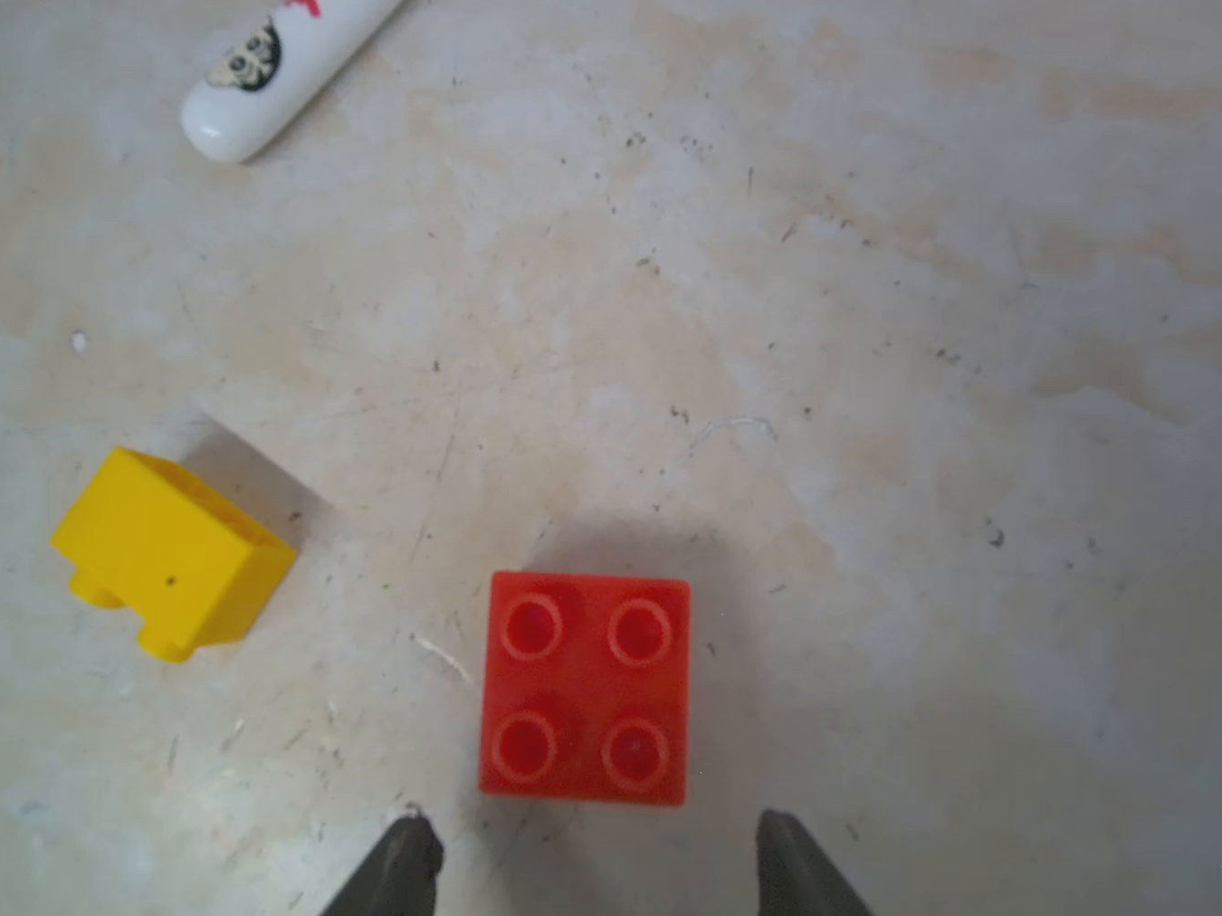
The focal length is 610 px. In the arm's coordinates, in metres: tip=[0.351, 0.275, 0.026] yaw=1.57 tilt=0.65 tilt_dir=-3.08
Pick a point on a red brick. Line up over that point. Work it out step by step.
Red brick: pixel (587, 686)
Spot straight below the gripper: (605, 804)
Error right in the image ≈ -0.002 m
Error up in the image ≈ 0.021 m
Image right, in the arm's axes = (cos(yaw), sin(yaw)) = (cos(1.57), sin(1.57)) = (0.001, 1.000)
Image up, in the arm's axes = (-sin(yaw), cos(yaw)) = (-1.000, 0.001)
Move = error right × image right + error up × image up = -0.002 × (0.001, 1.000) + 0.021 × (-1.000, 0.001) = (-0.021, -0.002) m
Goal = tip + move = (0.351, 0.275) + (-0.021, -0.002) = (0.330, 0.273) m
Length of the move = √((-0.021)² + (-0.002)²) = 0.021 m
Lined up to begin with (within 0.02 m)? 0.021 ≥ 0.02, so no
